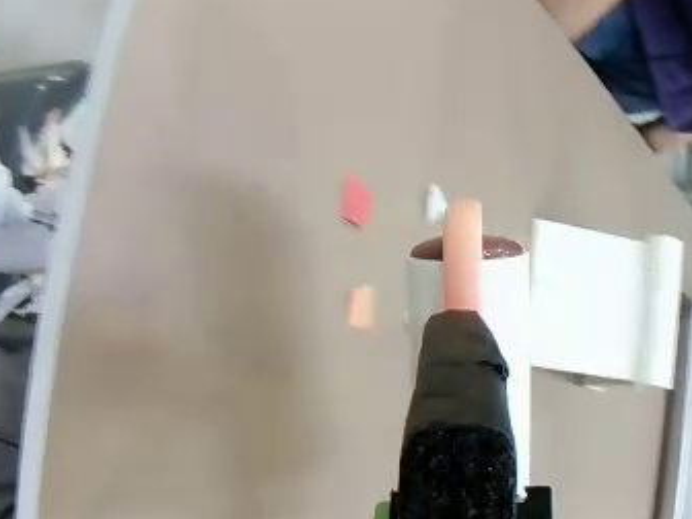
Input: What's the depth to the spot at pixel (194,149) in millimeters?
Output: approximately 277 mm
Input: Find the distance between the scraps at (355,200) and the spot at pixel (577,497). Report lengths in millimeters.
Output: approximately 379 mm
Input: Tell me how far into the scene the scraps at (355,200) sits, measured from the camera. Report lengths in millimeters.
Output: approximately 353 mm
